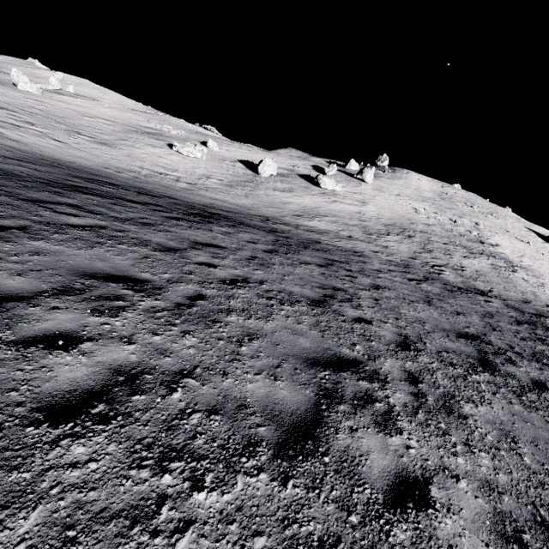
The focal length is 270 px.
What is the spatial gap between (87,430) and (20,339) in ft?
4.95

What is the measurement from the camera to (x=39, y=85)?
39.6 metres

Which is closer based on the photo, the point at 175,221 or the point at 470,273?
the point at 175,221

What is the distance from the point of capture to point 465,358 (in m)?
6.38

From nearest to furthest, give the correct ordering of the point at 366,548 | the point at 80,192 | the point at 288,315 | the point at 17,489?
the point at 17,489
the point at 366,548
the point at 288,315
the point at 80,192

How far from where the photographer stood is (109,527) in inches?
71.2

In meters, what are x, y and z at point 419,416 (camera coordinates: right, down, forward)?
(2.05, 2.00, 3.88)

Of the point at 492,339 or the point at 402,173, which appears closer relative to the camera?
the point at 492,339

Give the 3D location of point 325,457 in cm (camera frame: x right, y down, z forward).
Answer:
(52, 186, 279)

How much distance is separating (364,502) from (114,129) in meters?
39.0

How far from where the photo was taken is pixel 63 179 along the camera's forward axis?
37.8 ft

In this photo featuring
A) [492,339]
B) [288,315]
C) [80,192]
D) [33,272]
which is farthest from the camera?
[80,192]

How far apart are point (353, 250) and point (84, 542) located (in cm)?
1616

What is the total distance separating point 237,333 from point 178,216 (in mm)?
8506

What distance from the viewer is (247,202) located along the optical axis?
23.3m

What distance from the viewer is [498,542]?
2.52 m

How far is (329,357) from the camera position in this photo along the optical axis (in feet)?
15.2

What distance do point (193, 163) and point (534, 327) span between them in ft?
101

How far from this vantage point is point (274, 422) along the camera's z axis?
9.87 feet

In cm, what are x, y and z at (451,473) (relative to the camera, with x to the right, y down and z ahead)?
(200, 225, 310)

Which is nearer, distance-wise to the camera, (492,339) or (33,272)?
(33,272)

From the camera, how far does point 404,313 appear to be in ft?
26.8

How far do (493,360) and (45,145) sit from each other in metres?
28.2
